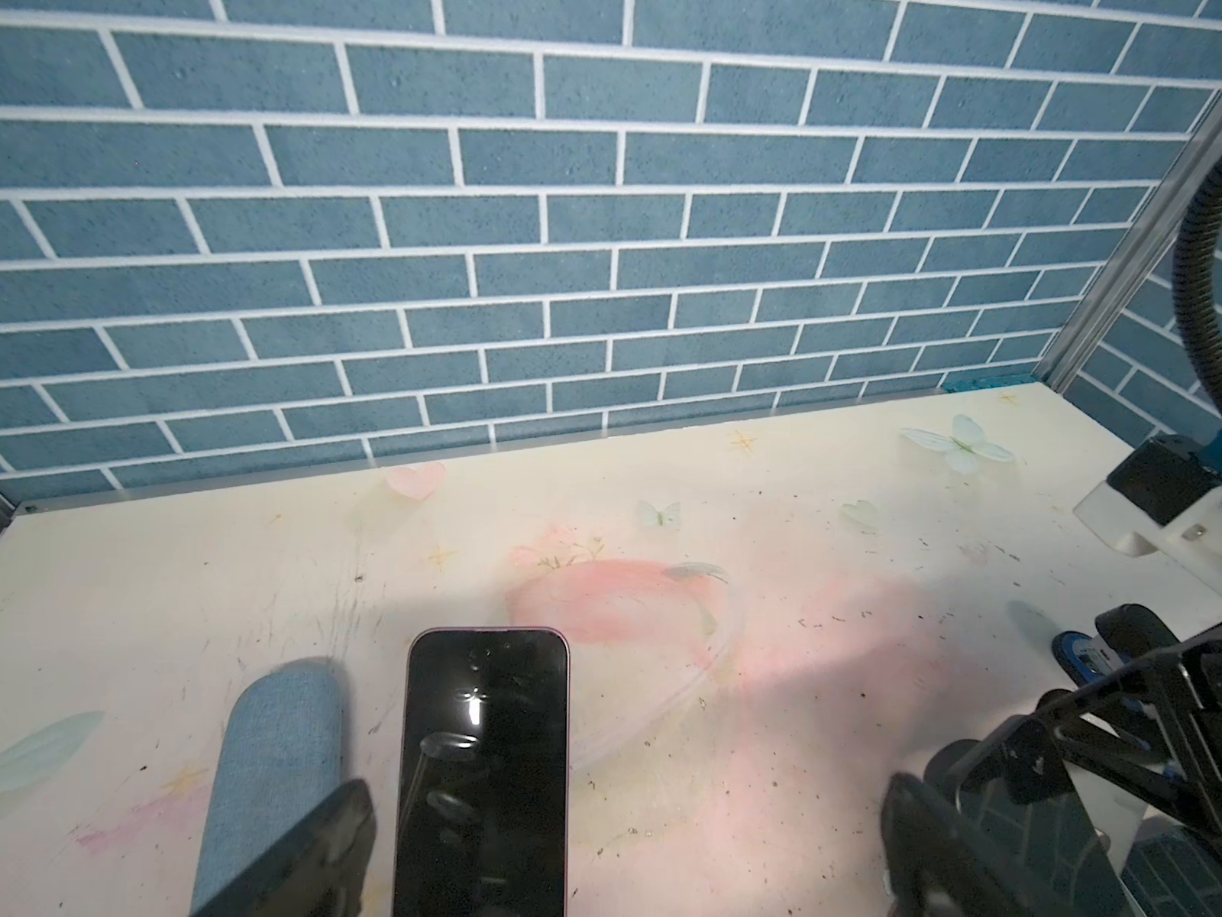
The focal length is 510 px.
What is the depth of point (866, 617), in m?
0.413
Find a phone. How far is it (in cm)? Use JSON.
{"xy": [483, 775], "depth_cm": 22.1}
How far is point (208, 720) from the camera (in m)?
0.328
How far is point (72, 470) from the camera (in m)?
0.453
